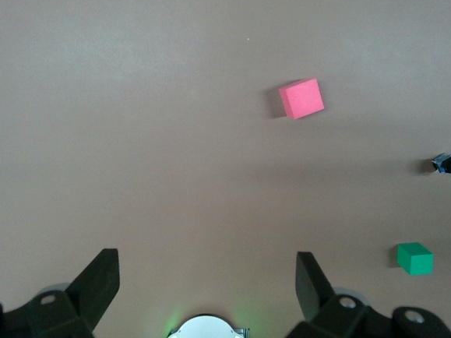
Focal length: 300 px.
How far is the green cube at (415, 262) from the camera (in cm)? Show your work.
Real size ≈ 7.1 cm
Endpoints: (415, 242), (415, 274)
Size in pixels = 274 − 242 = 32 px
Distance = focal length × real size ÷ size in pixels = 300 × 7.1 ÷ 32 = 66.6 cm
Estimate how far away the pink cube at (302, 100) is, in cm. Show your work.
Real size ≈ 6.5 cm
Endpoints: (296, 82), (307, 115)
Size in pixels = √((307 − 296)² + (115 − 82)²) = 35 px
Distance = focal length × real size ÷ size in pixels = 300 × 6.5 ÷ 35 = 55.7 cm
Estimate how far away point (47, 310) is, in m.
0.099
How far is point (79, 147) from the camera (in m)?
0.621
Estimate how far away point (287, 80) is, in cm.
60.5
